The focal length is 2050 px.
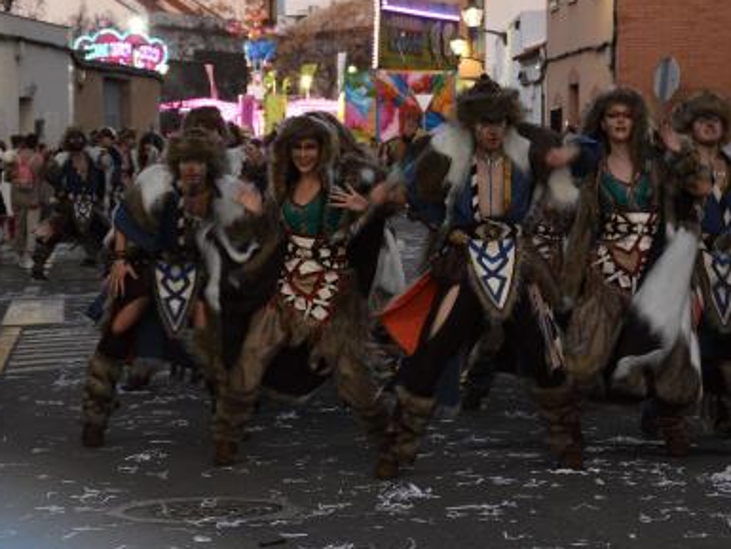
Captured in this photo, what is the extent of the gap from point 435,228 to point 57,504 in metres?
2.17

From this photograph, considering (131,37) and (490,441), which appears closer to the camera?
(490,441)

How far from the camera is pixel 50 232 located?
71.3ft

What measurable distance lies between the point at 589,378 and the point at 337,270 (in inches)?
49.6

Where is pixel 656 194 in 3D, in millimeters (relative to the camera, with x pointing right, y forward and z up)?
(1346, 9493, 369)

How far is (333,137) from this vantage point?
9.39 metres

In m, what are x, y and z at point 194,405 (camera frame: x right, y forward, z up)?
(-0.96, 11.56, -0.74)

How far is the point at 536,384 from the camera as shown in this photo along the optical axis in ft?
30.3

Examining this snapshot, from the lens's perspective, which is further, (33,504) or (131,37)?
(131,37)

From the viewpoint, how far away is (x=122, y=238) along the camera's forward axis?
10.1 metres

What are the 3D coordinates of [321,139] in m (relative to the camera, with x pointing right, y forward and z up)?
(-0.20, 9.36, 0.61)

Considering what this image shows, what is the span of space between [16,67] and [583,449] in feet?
112

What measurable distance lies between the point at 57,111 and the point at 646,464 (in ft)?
124

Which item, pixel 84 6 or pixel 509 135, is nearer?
pixel 509 135

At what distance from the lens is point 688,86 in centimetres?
3407

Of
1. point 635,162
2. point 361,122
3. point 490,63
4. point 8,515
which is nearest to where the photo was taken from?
point 8,515

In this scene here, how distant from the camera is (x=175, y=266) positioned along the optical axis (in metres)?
10.1

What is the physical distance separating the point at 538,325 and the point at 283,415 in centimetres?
235

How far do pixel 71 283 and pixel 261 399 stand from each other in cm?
1053

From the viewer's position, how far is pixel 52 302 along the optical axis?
62.8ft

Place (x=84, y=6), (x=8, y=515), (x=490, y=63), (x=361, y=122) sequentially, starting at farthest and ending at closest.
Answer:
1. (x=84, y=6)
2. (x=490, y=63)
3. (x=361, y=122)
4. (x=8, y=515)

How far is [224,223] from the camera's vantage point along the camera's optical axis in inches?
384

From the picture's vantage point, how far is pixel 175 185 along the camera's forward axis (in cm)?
996
